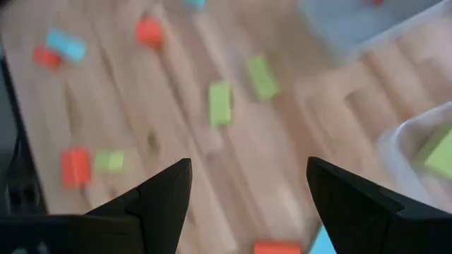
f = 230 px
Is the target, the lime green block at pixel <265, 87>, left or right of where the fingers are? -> Right.
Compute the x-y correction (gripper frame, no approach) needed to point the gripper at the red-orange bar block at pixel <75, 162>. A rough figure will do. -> Left 28 cm; down 14 cm.
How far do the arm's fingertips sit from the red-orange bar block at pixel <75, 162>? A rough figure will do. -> 39 cm.
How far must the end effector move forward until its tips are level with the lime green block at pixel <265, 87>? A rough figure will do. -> 24 cm.
